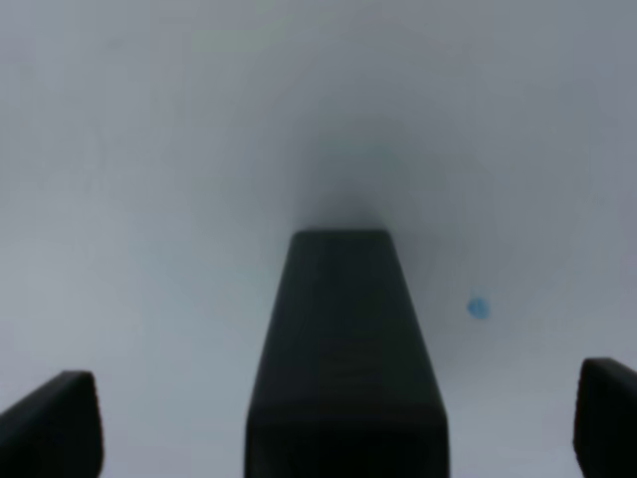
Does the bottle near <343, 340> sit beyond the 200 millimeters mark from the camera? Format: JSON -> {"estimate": false}
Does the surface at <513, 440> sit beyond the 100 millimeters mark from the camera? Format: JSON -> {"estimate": true}
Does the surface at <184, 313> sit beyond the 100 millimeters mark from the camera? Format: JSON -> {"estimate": true}
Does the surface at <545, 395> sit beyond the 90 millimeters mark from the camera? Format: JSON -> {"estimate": true}
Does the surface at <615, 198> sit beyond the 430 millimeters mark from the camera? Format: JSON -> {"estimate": false}
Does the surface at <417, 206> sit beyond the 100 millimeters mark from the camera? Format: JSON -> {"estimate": true}
